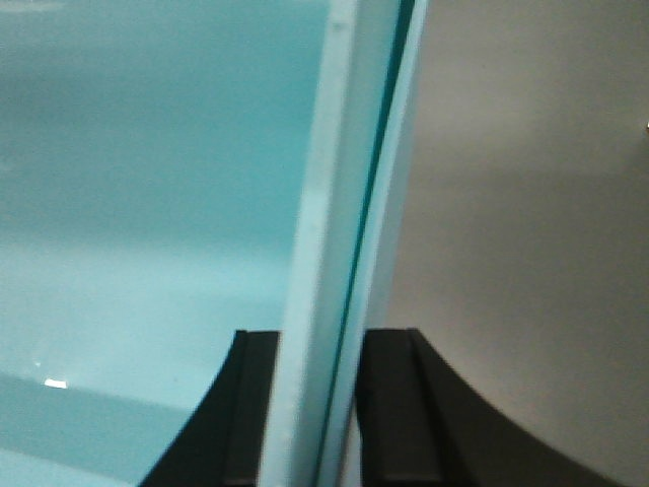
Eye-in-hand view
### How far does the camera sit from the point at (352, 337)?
about 10.1 cm

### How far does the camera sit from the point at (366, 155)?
about 11.5 cm

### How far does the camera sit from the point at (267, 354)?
about 9.5 cm

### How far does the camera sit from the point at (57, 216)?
about 21.5 cm

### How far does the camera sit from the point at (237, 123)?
about 21.0 cm

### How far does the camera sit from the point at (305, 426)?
about 8.1 cm

